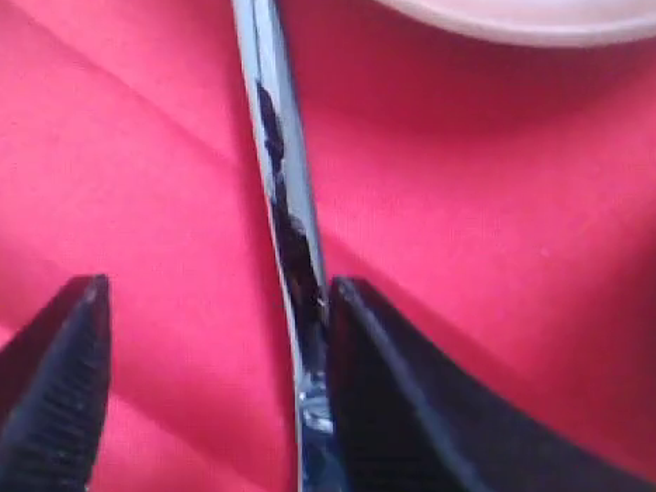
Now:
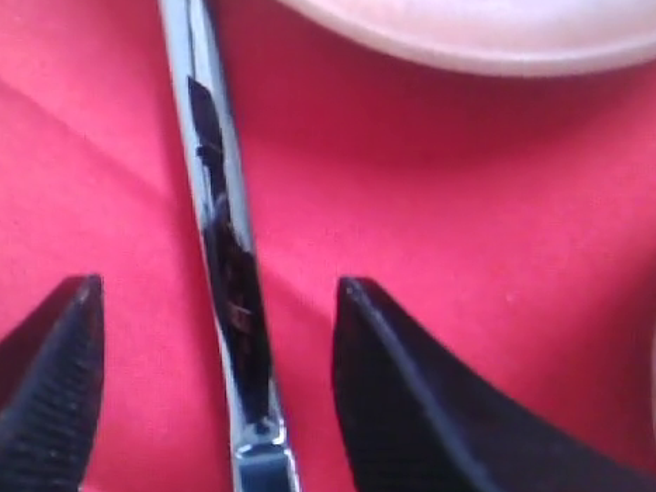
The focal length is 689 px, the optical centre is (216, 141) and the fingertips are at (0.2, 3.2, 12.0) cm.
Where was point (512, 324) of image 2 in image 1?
[547, 277]
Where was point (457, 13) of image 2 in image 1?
out of view
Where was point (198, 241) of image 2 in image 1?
[264, 203]
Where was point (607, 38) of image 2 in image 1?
[633, 13]
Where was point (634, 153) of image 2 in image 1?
[653, 122]
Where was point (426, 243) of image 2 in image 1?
[467, 203]
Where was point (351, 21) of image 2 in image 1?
out of view
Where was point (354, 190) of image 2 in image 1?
[403, 154]
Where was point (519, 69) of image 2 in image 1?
[554, 41]
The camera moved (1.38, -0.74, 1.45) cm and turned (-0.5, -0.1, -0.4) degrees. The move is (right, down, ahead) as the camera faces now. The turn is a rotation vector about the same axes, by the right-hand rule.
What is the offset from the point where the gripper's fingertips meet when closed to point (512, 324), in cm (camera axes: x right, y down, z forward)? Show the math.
In image 1: (547, 277)
Lens distortion: small
With the camera's turn undone = (547, 277) rotated by (0.5, 0.1, 0.4) degrees = (547, 273)
Shift in y = 273 − 324 = -51 px
Pixels from centre = 273 − 141 = 132 px
Depth = (focal length × move down − pixels from centre × move ahead) ÷ shift = (689 × (-0.74) − 132 × 1.45) ÷ (-51) = (-509.86 − 191.4) ÷ (-51) = -701.26 ÷ (-51) = 13.8 cm
Right of the camera = (x − centre x) × depth ÷ focal length = (512 − 216) × 13.8 ÷ 689 = 5.9 cm
Down from the camera = (y − centre y) × depth ÷ focal length = (324 − 141) × 13.8 ÷ 689 = 3.7 cm
From the fingertips = (right, down, depth) − fingertips = (5.9, 3.7, 13.8) − (0.2, 3.2, 12.0) = (5.7, 0.5, 1.8) cm
Between the fingers? no
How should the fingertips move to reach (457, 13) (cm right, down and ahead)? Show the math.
In image 1: out of view, so can't triangulate
Depth by eye ≈ 12.7 cm
Right of the camera = (x − centre x) × depth ÷ focal length = (457 − 216) × 12.7 ÷ 689 = 4.4 cm
Down from the camera = (y − centre y) × depth ÷ focal length = (13 − 141) × 12.7 ÷ 689 = -2.4 cm
From the fingertips = (right, down, depth) − fingertips = (4.4, -2.4, 12.7) − (0.2, 3.2, 12.0) = (4.2, -5.6, 0.7) cm
Between the fingers? no
